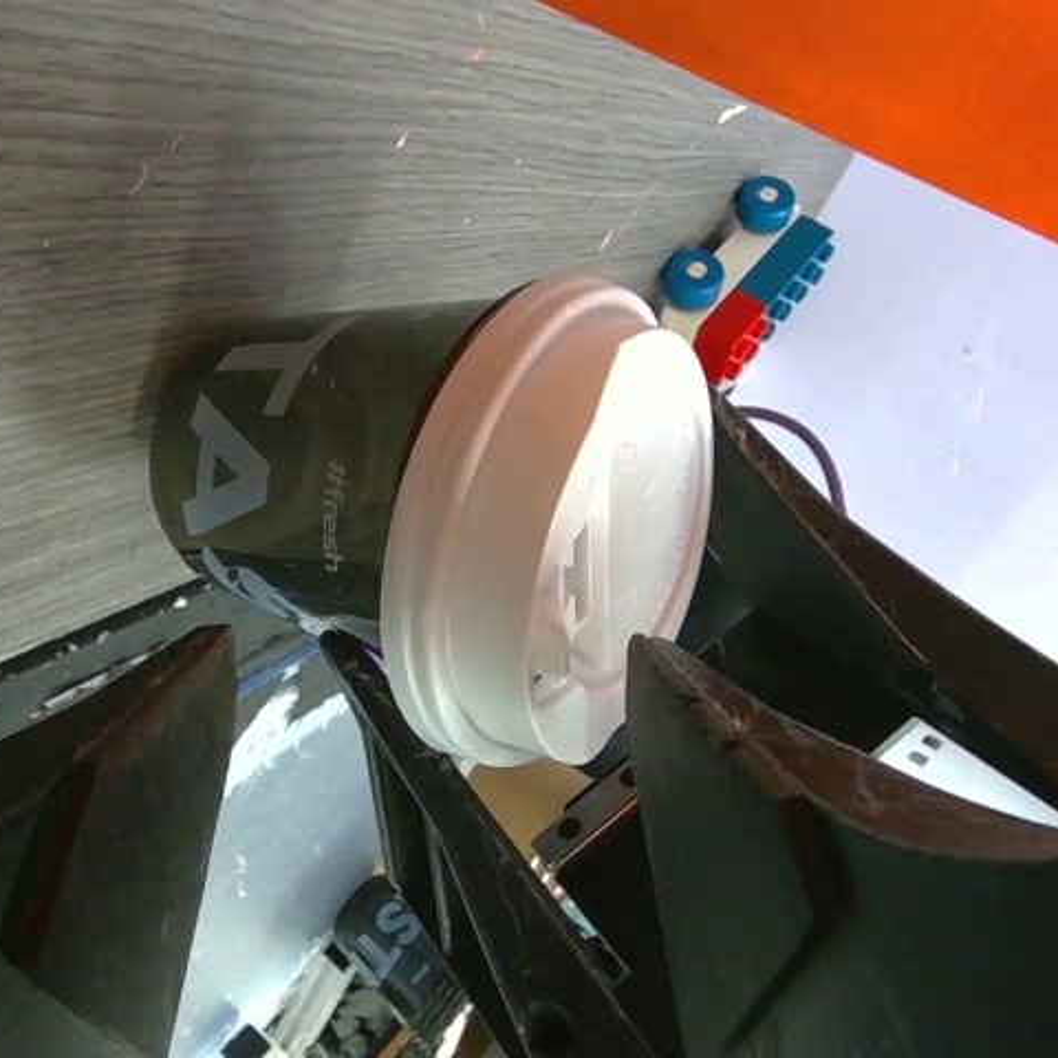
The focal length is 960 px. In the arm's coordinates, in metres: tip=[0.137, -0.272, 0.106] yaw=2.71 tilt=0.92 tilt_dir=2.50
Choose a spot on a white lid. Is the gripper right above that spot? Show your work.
White lid: pixel (549, 519)
Where the gripper would land: (427, 649)
Offset right in the picture ≈ 0.021 m
Offset up in the picture ≈ 0.019 m
Picture right, in the arm's axes = (cos(yaw), sin(yaw)) = (cos(2.71), sin(2.71)) = (-0.908, 0.418)
Picture up, in the arm's axes = (-sin(yaw), cos(yaw)) = (-0.418, -0.908)
Move = offset right × picture right + offset up × picture up = 0.021 × (-0.908, 0.418) + 0.019 × (-0.418, -0.908) = (-0.027, -0.008) m
New position = tip + move = (0.137, -0.272) + (-0.027, -0.008) = (0.110, -0.280) m
Length of the move = √((-0.027)² + (-0.008)²) = 0.028 m
Lined up (within 0.02 m)? 0.028 ≥ 0.02, so no
